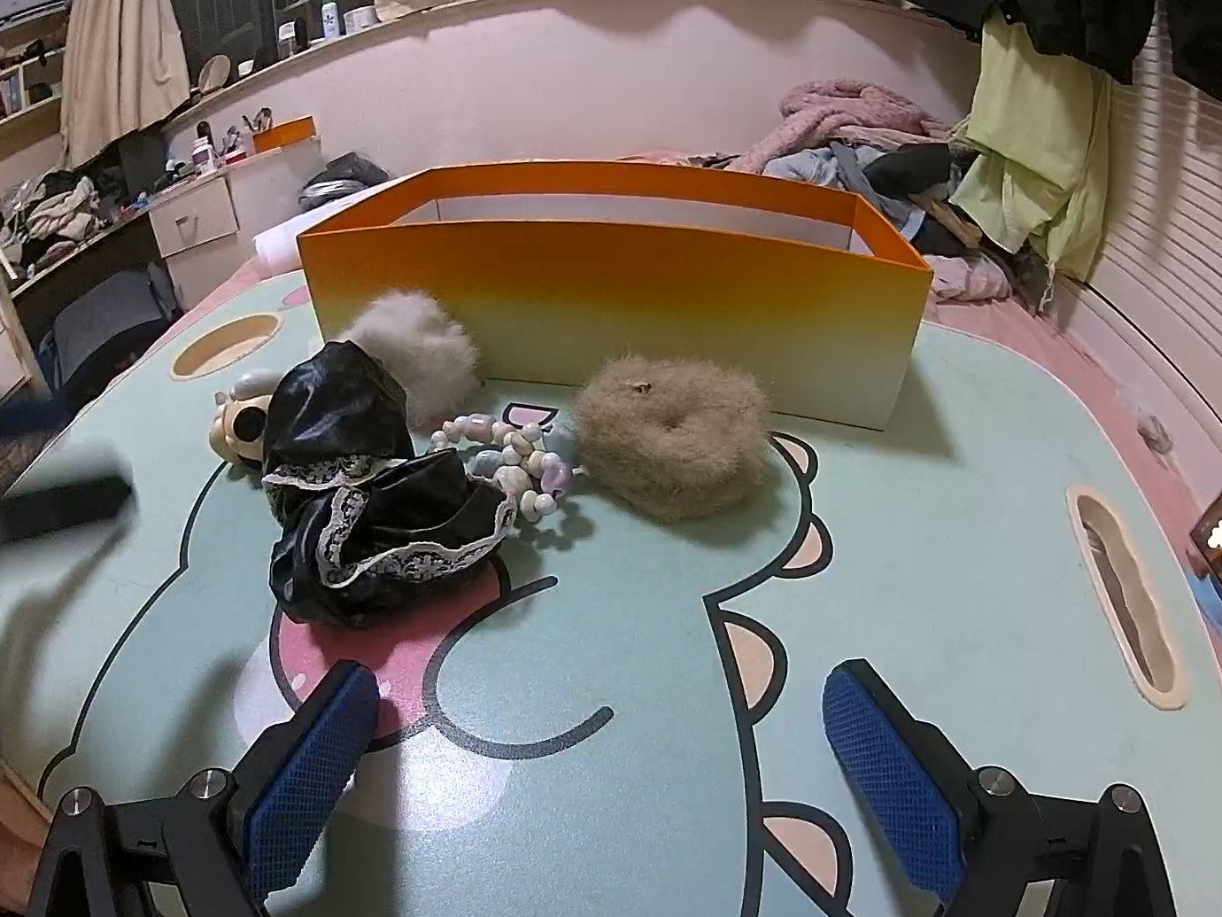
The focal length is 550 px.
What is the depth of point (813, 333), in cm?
17.5
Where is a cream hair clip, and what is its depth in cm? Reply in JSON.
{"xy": [243, 425], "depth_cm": 17.1}
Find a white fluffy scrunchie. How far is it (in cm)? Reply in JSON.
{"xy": [424, 345], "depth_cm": 18.7}
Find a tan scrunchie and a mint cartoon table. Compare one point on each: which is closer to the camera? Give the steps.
Tan scrunchie: pixel (672, 443), depth ≈ 15.7 cm
Mint cartoon table: pixel (601, 877), depth ≈ 9.8 cm
Comparison: 9.8 < 15.7
Closer to the camera: mint cartoon table
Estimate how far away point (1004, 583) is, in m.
0.143
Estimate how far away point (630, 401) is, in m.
0.161
